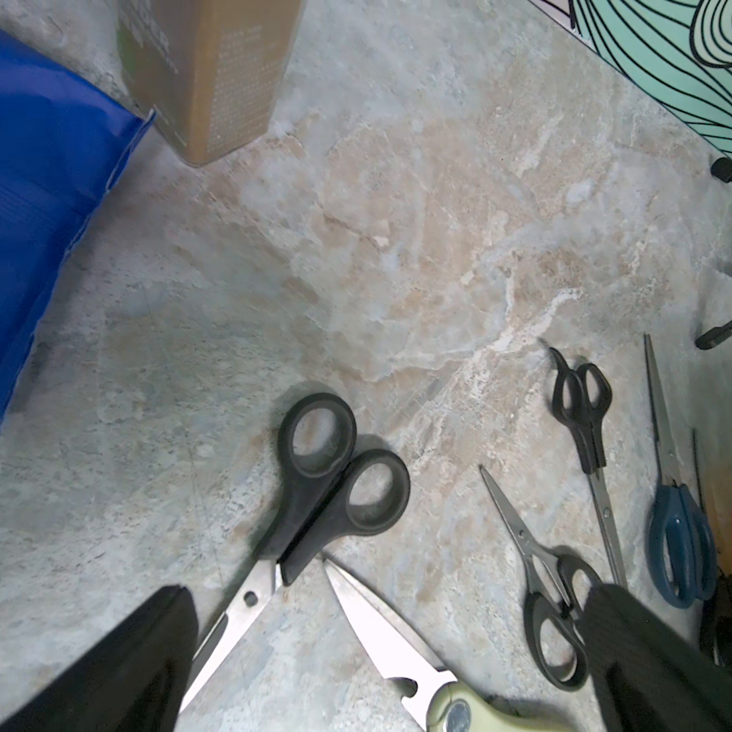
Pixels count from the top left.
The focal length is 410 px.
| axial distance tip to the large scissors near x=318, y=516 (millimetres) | 60 |
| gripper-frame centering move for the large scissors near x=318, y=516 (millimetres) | 29 to the left, 34 down |
